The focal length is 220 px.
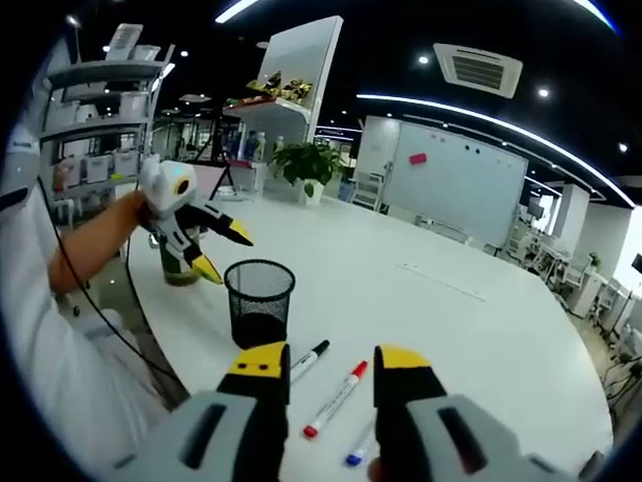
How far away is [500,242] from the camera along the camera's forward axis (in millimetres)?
1034

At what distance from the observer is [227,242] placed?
0.549 m

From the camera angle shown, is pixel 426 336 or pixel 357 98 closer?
pixel 426 336

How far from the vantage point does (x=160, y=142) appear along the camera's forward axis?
4192mm

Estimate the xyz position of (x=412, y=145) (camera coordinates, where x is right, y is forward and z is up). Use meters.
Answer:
(0.586, 1.247, 0.621)

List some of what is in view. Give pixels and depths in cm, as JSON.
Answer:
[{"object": "whiteboard", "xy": [456, 184], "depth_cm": 114.2}, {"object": "black marker", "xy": [307, 360], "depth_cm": 24.7}]

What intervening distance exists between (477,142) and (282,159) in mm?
1152

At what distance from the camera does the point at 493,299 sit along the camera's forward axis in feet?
1.550

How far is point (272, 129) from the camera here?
1351mm

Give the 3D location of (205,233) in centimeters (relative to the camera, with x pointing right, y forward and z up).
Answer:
(-33.2, 57.0, 2.1)

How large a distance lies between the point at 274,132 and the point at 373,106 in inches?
168.74

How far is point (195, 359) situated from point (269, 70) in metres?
1.884

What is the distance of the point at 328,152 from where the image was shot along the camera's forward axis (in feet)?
3.276

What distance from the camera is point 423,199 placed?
129.4cm

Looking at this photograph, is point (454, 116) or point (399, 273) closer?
point (399, 273)

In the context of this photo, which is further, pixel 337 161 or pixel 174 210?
pixel 337 161

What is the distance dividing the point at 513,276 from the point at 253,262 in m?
0.996

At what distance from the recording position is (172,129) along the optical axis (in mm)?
4235
